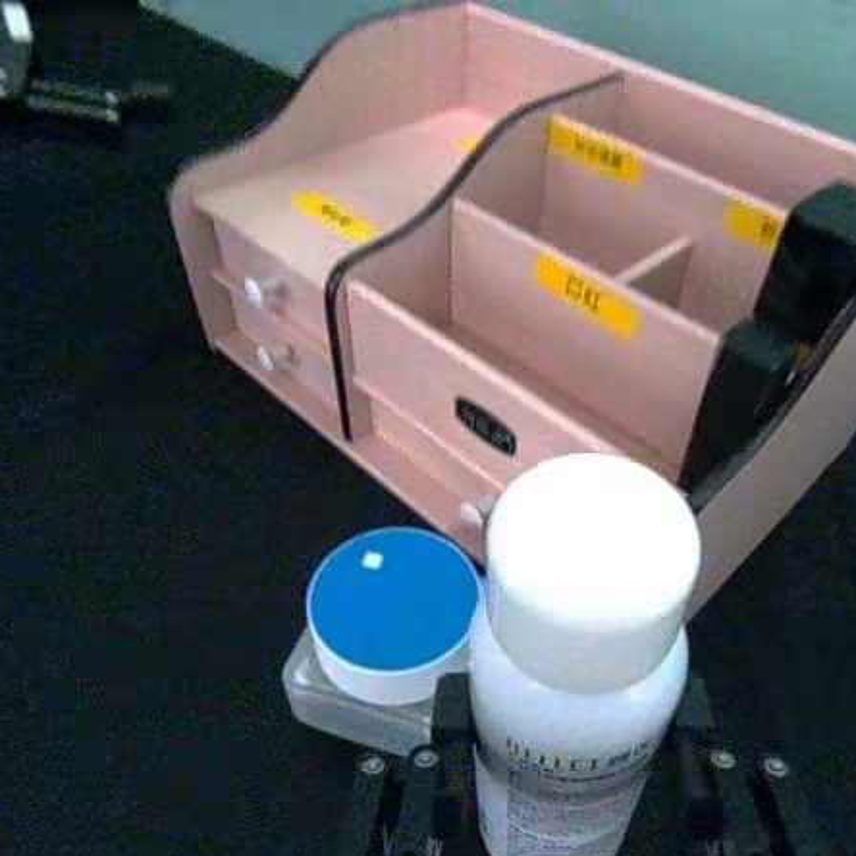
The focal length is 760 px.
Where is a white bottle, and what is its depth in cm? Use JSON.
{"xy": [579, 646], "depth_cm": 11.6}
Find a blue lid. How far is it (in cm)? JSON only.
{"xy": [394, 592], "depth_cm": 23.6}
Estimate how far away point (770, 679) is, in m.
0.29
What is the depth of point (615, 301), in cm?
27.7
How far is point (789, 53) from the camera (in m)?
0.39
